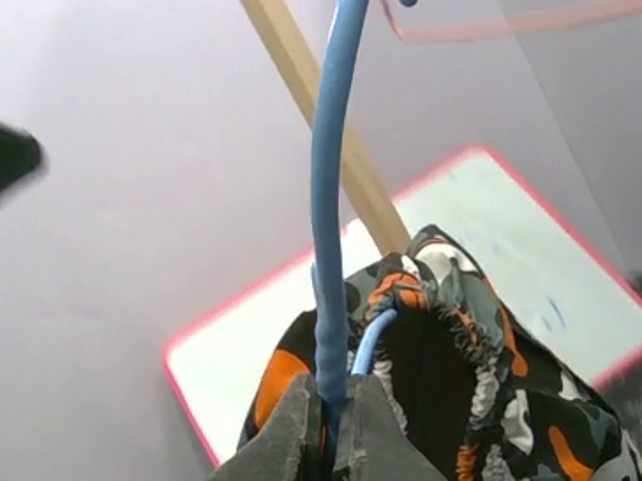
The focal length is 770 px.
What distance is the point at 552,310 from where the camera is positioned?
28.05 inches

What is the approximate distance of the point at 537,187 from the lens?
966 millimetres

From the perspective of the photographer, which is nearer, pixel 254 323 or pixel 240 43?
pixel 254 323

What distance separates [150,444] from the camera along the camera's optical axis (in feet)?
2.644

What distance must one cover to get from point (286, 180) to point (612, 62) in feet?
1.278

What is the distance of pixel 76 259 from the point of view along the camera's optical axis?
0.797 metres

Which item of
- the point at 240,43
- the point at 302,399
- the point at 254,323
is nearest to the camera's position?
the point at 302,399

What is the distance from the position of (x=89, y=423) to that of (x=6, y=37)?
0.393m

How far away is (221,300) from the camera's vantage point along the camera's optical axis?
837 mm

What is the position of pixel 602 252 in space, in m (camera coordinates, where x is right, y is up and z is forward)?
(0.373, -0.016, 0.989)

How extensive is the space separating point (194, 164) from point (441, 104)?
30.6 centimetres

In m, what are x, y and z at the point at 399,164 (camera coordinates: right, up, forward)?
(0.094, 0.088, 0.908)

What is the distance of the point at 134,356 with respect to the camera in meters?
0.808

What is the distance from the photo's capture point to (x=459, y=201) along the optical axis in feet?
2.653

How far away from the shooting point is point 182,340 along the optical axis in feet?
2.638

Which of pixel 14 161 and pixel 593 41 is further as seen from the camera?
pixel 593 41

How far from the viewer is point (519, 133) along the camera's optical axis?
961mm

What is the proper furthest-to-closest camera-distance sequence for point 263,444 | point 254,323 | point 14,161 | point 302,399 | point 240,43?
point 240,43, point 254,323, point 14,161, point 302,399, point 263,444

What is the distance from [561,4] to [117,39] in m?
0.492

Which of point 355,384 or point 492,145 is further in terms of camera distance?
point 492,145

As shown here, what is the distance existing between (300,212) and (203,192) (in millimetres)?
109

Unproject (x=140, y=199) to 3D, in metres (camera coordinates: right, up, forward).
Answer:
(-0.187, 0.041, 0.819)

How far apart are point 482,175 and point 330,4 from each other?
0.265 metres
